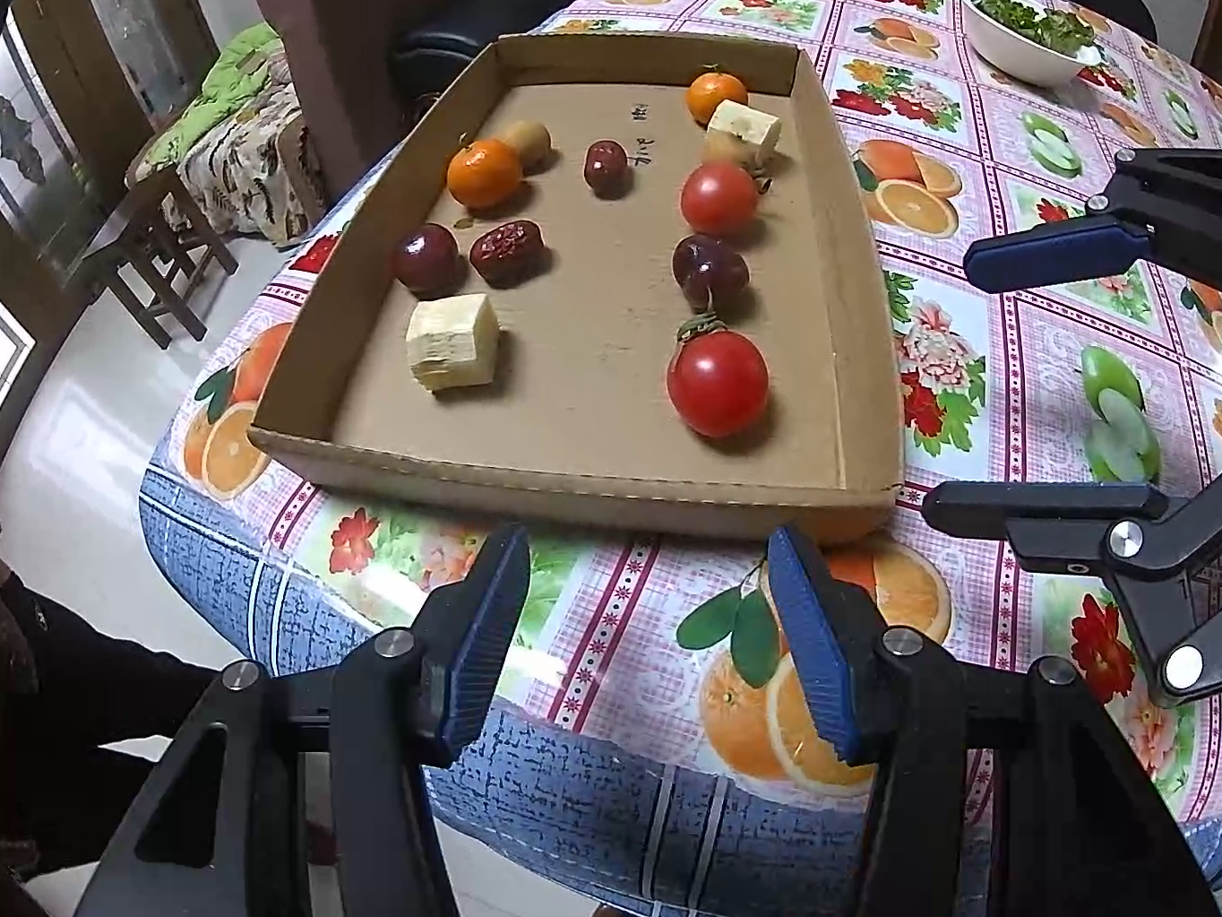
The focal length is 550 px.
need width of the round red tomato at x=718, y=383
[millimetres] That'd be about 32 mm.
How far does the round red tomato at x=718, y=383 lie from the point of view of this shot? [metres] 0.164 m, roughly.
